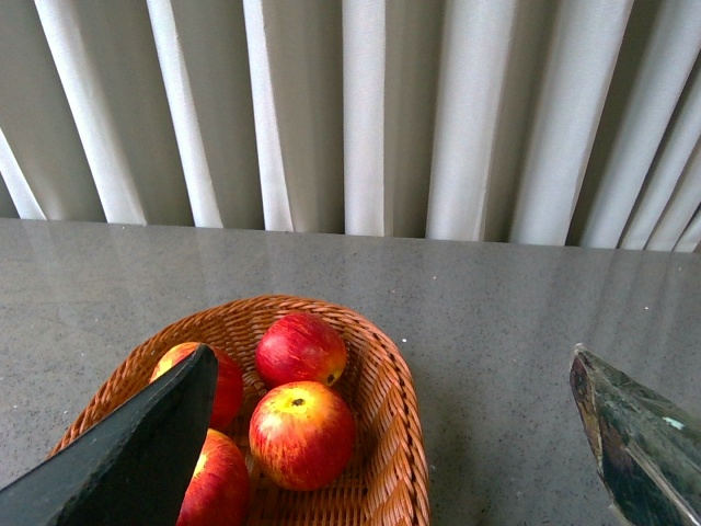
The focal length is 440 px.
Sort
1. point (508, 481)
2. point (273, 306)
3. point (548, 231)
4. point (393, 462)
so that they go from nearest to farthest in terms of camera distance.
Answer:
1. point (393, 462)
2. point (508, 481)
3. point (273, 306)
4. point (548, 231)

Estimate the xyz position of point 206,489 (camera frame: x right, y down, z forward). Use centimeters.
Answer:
(-8.1, 12.4, 24.5)

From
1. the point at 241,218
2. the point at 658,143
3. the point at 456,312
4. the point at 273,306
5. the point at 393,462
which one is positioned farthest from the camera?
the point at 241,218

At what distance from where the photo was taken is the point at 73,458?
0.07m

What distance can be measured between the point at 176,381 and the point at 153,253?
2.065ft

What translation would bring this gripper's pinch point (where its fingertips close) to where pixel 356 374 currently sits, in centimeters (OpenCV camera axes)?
(-0.3, 6.9, 27.9)

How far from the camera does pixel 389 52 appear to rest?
0.55m

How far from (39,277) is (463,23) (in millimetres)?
651

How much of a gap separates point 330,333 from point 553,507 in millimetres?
210

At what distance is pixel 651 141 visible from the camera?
56.9cm

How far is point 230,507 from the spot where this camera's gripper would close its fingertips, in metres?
0.20

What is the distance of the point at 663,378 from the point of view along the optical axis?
429mm

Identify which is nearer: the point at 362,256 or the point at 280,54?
the point at 280,54

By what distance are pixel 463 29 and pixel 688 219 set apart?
0.42 m

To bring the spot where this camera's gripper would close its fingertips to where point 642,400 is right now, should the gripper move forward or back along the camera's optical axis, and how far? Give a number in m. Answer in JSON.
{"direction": "back", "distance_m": 0.024}

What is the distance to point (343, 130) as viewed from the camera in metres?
0.65

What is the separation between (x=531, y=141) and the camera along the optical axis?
624mm

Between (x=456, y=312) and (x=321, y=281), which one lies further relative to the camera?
(x=321, y=281)

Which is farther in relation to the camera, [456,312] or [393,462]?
[456,312]

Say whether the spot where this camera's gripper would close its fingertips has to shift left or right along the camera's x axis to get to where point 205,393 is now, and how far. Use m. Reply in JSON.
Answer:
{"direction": "left", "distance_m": 0.040}

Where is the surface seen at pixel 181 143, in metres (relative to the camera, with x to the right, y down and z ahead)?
(-0.246, -0.184, 0.633)

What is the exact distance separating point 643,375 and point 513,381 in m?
0.14

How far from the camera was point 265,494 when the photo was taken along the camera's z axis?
1.014 feet

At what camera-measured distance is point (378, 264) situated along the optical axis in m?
0.62

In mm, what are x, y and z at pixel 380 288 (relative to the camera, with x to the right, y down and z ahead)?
(40, 25, 570)

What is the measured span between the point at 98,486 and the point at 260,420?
24.1cm

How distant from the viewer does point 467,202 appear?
0.65 m
